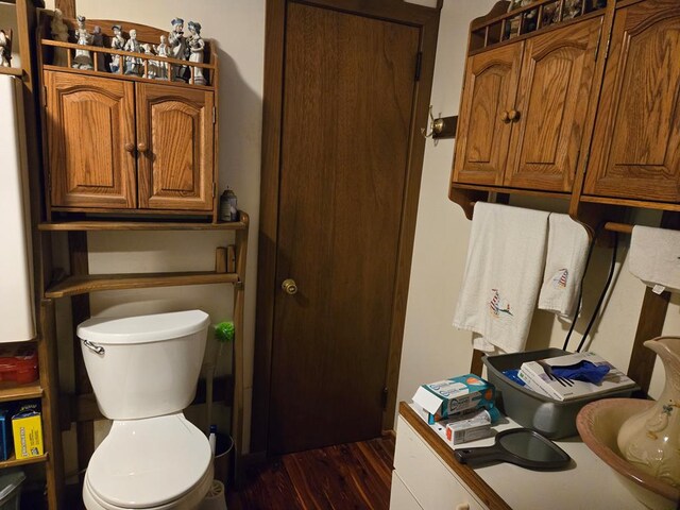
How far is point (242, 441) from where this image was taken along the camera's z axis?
6.85 ft

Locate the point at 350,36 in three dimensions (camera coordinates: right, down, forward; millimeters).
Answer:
(44, -952, 1881)

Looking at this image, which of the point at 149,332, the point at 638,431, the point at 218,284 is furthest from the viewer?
the point at 218,284

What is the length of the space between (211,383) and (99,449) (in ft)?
1.64

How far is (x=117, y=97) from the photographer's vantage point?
1.41 metres

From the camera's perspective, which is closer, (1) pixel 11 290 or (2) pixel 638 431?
(2) pixel 638 431

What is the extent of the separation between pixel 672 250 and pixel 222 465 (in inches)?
70.6

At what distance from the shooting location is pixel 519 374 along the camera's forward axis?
3.88 ft

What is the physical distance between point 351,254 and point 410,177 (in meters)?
0.47

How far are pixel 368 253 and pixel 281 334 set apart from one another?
577 mm

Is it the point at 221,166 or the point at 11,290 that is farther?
the point at 221,166

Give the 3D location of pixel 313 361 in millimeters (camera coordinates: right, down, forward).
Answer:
(-131, 535, 2164)

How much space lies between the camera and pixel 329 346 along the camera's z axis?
2180 mm

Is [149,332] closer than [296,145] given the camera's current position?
Yes

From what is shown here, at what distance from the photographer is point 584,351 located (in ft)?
4.33

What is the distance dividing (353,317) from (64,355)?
4.15 ft

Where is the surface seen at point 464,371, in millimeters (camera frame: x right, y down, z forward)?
(534, 498, 1846)

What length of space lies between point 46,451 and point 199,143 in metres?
1.22

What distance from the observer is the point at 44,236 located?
1494mm

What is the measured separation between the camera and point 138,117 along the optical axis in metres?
1.44

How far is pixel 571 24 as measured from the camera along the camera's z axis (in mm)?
1065

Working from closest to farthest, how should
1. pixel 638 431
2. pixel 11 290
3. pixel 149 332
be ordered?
pixel 638 431 < pixel 11 290 < pixel 149 332

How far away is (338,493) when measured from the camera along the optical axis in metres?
1.98
